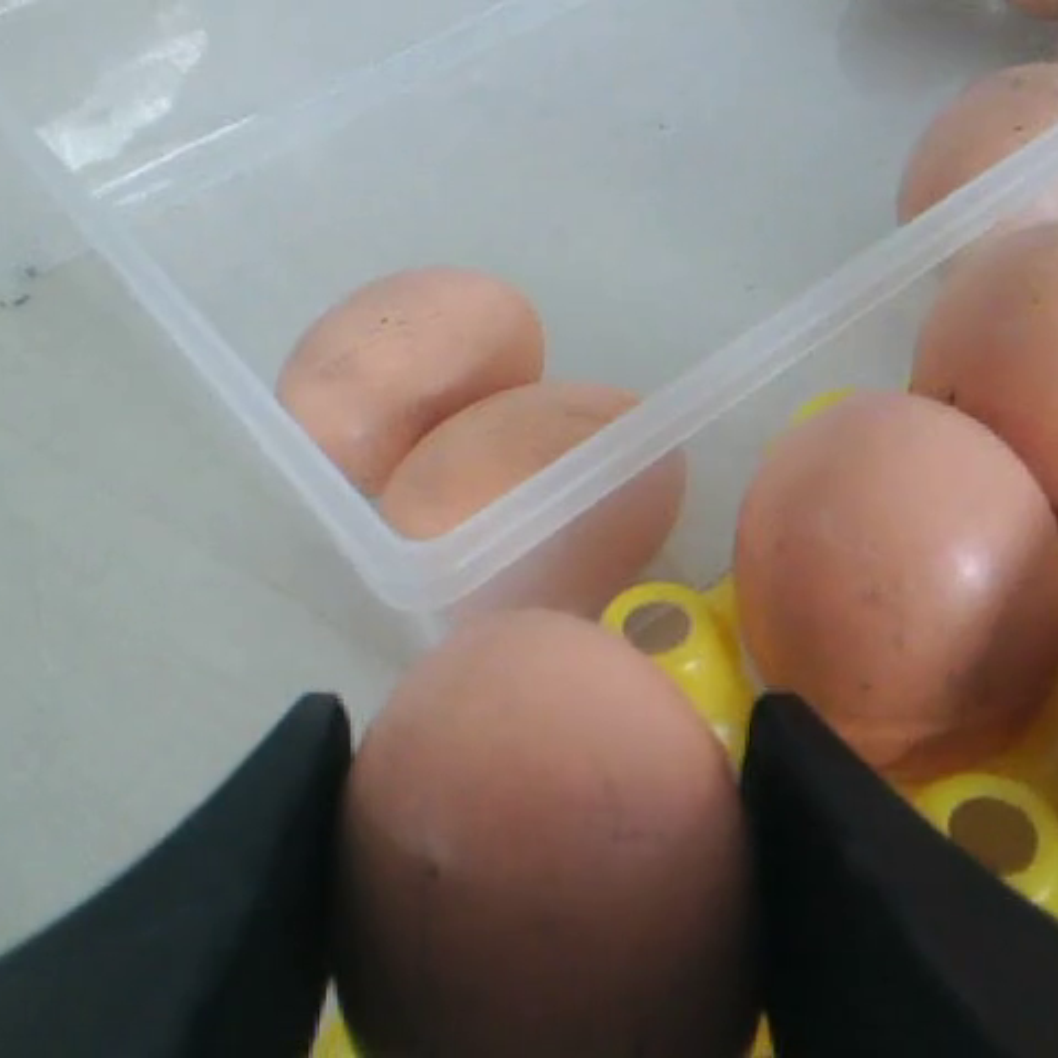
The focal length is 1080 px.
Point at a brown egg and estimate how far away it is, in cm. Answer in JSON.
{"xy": [543, 891], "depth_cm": 8.9}
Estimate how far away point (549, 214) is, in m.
0.300
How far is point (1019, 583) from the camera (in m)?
0.145
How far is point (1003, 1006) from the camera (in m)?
0.067
